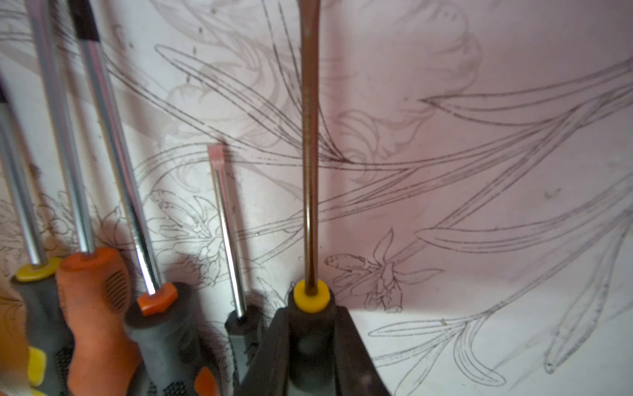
how far left or right do the fingers have to go to be in line with the screwdriver seen at (49, 334)
Roughly is fine.
Left by 12 centimetres.
In the tool frame, what's the up-or-down component of the offset to the screwdriver seen at (49, 334) from the tool axis? Roughly is fine.
Down by 1 centimetre.
